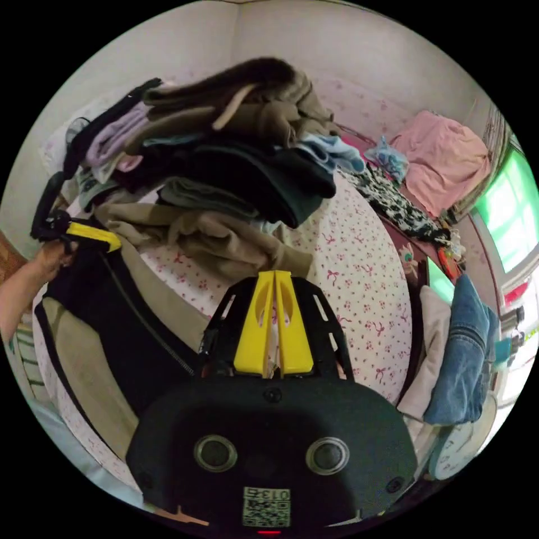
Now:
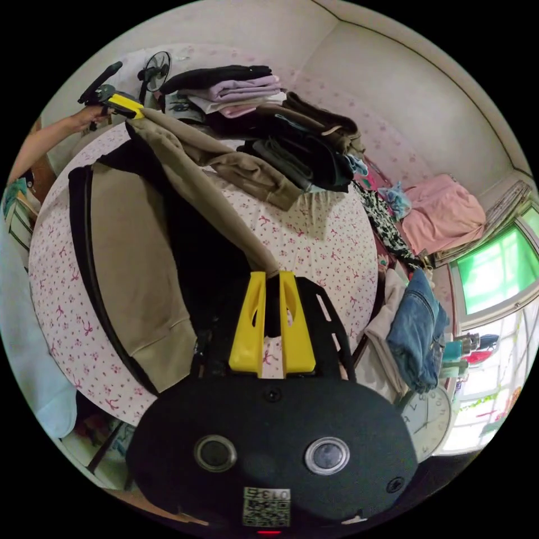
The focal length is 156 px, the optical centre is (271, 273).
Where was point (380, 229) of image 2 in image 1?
[390, 211]
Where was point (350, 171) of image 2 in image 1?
[324, 176]
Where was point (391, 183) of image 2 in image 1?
[373, 141]
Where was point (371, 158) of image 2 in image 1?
[342, 122]
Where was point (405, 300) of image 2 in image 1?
[451, 346]
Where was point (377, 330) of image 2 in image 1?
[412, 408]
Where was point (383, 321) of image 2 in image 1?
[422, 392]
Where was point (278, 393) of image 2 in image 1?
on the gripper
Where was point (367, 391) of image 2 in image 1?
on the gripper
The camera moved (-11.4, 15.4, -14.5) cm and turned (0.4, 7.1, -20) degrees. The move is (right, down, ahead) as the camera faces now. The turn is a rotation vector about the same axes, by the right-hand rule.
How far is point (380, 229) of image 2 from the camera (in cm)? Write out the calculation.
Same point in image 1: (390, 211)
Lens distortion: too large to triangulate
Depth ≈ 67.4 cm
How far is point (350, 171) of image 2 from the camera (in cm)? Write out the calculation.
Same point in image 1: (324, 176)
Lens distortion: too large to triangulate
Depth ≈ 26.6 cm
